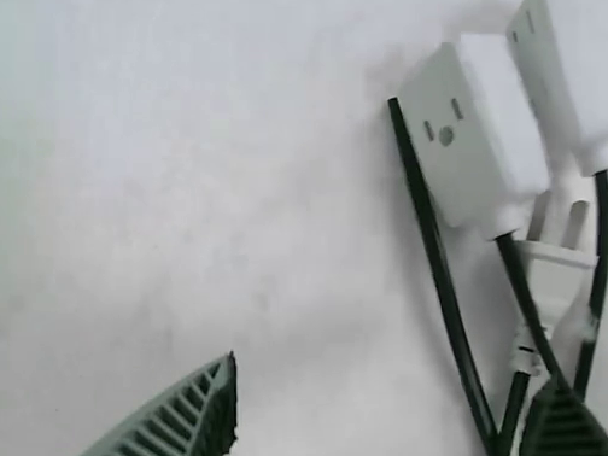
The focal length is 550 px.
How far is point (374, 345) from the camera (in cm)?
15.5
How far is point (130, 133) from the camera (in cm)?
16.5
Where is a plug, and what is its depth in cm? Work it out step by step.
Pixel: (469, 120)
Edge pixels: (442, 45), (510, 231)
Size in the image = √((510 - 442)² + (231 - 45)²) = 198 px
Physical size ≈ 5.1 cm
Distance = focal length × physical size / size in the image = 550 × 5.1 / 198 = 14.2 cm
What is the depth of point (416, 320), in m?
0.155
